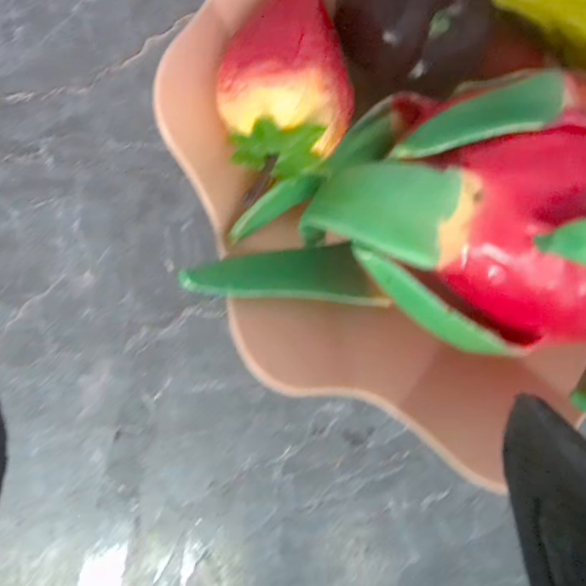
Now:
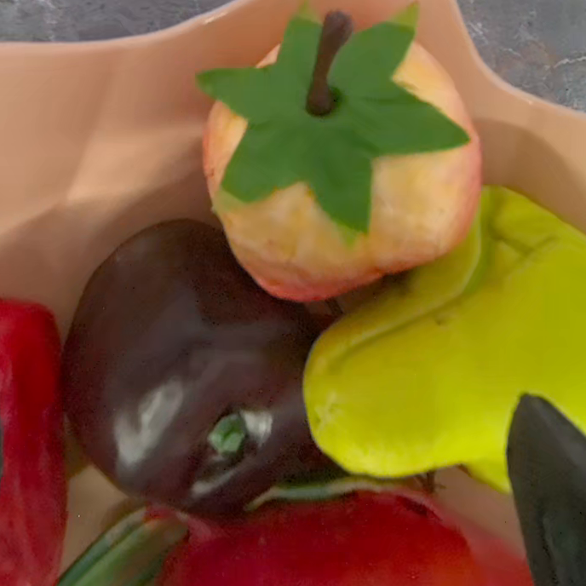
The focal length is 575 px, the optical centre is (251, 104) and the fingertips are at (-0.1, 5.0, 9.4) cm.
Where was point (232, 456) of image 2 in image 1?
[443, 36]
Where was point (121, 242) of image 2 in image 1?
out of view
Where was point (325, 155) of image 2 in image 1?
out of view
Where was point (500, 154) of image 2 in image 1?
out of view
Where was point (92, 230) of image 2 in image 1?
out of view
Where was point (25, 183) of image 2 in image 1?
out of view
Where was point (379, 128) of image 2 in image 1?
out of view
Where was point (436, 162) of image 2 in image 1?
out of view
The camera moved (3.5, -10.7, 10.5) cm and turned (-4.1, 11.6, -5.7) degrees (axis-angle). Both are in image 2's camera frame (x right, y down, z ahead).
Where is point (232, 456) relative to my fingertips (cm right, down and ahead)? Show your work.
In image 1: (443, 36)
Lens distortion: small
Corrected for the turn = (443, 36) rotated by (4.1, -11.6, 5.7) degrees = (329, 11)
Disparity in y = 11 - 456 = -445 px
Pixels from centre = 11 - 104 = -93 px
Depth = (focal length * move down - pixels from centre * move ahead) / disparity = (575 * (-10.7) - (-93) * 10.5) / (-445) = (-6152.5 - (-976.5)) / (-445) = -5176 / (-445) = 11.6 cm
Right of the camera: about -0.4 cm
Down from the camera: about 6.7 cm
Offset = (right, down, depth) - fingertips = (-0.4, 6.7, 11.6) - (-0.1, 5.0, 9.4) = (-0.3, 1.7, 2.2) cm
Between the fingers? no
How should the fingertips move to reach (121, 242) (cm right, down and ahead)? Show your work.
In image 1: out of view, so can't triangulate
Depth: about 15.1 cm
Right of the camera: about -3.4 cm
Down from the camera: about 3.4 cm
Offset = (right, down, depth) - fingertips = (-3.4, 3.4, 15.1) - (-0.1, 5.0, 9.4) = (-3.3, -1.6, 5.7) cm
Between the fingers? no
